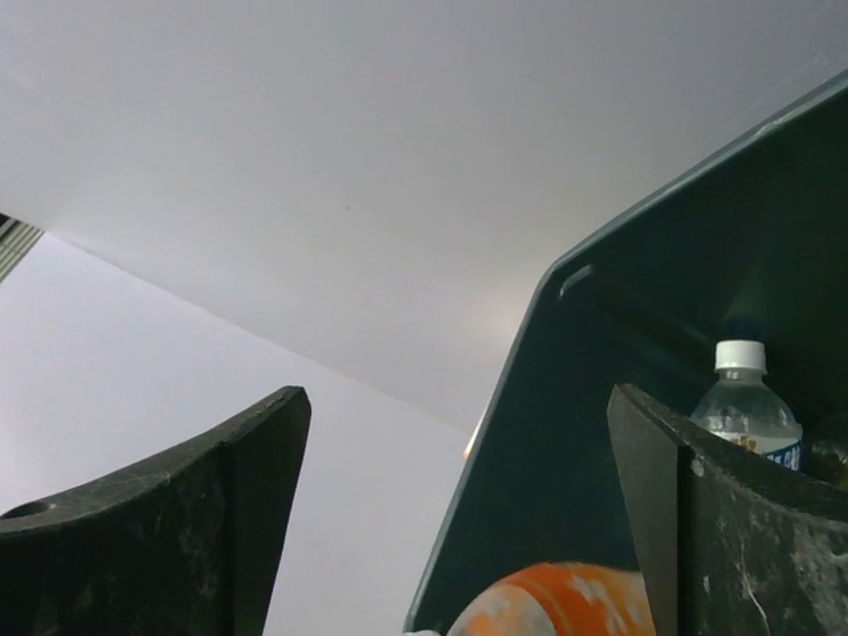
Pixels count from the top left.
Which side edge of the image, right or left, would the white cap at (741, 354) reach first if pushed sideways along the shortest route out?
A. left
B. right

B.

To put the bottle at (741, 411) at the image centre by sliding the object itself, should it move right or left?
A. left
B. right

A.

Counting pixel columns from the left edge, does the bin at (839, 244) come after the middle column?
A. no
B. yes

B.

